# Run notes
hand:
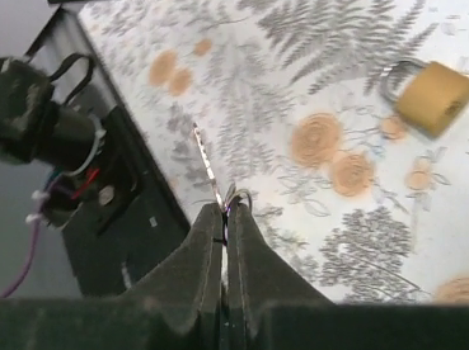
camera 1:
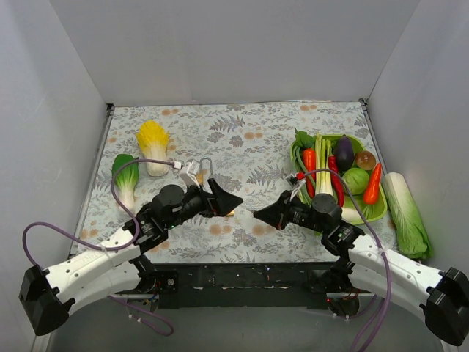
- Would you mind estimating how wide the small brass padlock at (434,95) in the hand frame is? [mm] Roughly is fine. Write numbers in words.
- thirty-eight millimetres
